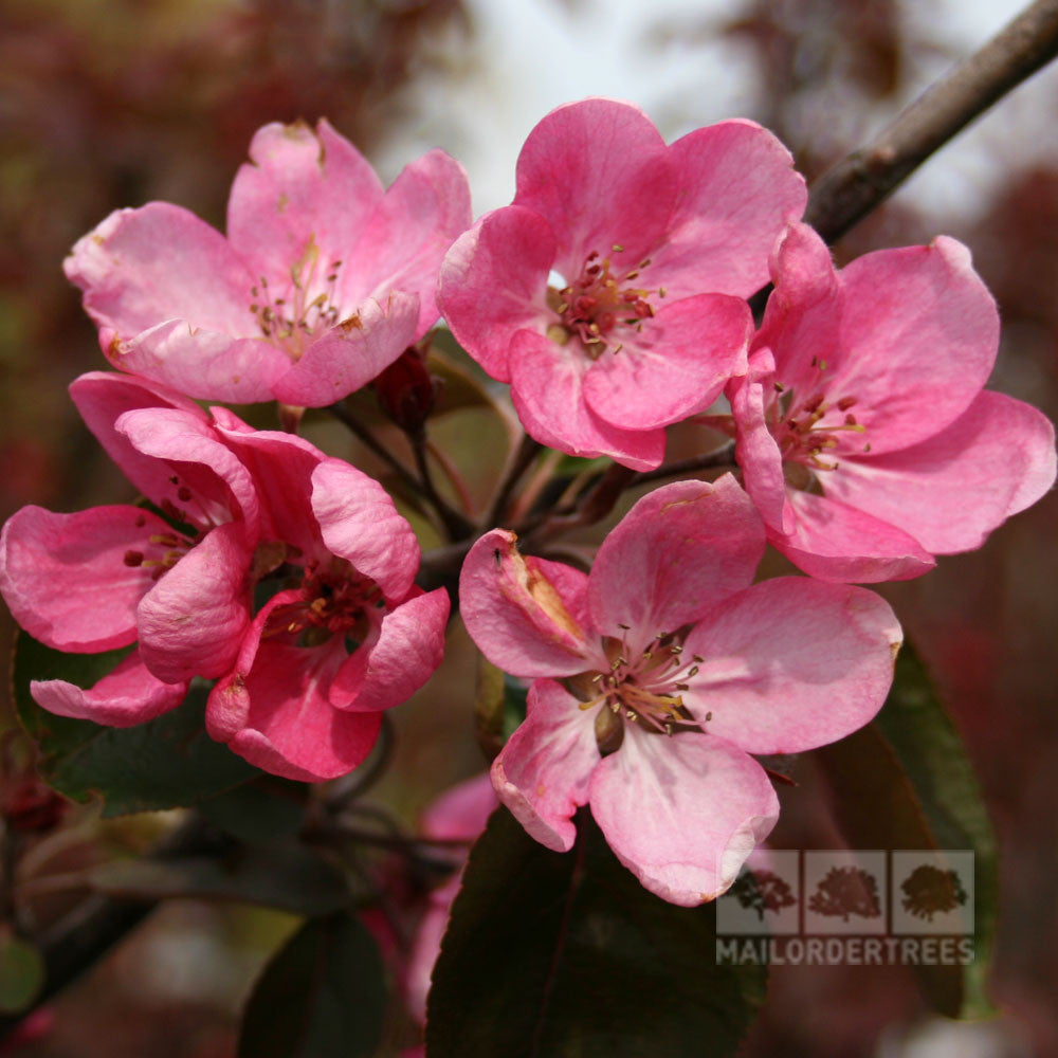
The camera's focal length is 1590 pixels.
farther from camera: the flower center seen at (298, 303) or the crinkled petal seen at (792, 663)?

flower center

Estimate the flower center seen at (298, 303)'s real width, not how big it looks in the image. I need it in metres. A rough figure will do. Leave out the unit.

0.01

the crinkled petal seen at (792, 663) broader than 0.03m
(Y/N)

N

In the real world, how wide is the pink blossom seen at (672, 681)? I need it in metres. A rough figure will do. Leave out the unit.

0.04

How far away from the viewer does the pink blossom seen at (672, 681) sit? I need it in metres. A rough figure will do. Leave out the unit.

0.16

